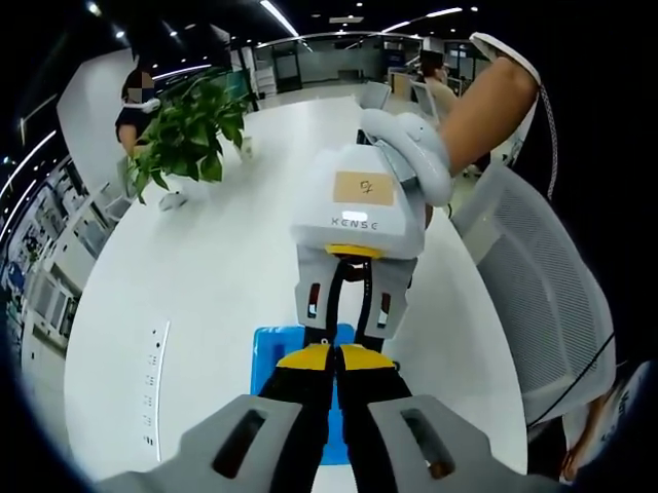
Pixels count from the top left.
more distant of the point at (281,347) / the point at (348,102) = point at (348,102)
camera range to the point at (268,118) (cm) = 111.9
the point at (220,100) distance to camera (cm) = 41.3
